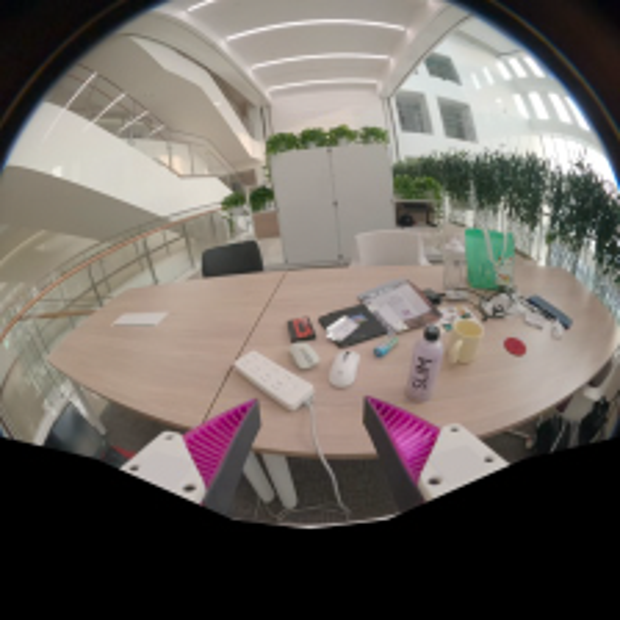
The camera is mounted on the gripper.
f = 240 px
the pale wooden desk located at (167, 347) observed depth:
766 mm
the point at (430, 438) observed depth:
90 mm
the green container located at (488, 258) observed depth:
813 mm
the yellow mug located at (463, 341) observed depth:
515 mm
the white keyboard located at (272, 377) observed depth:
558 mm
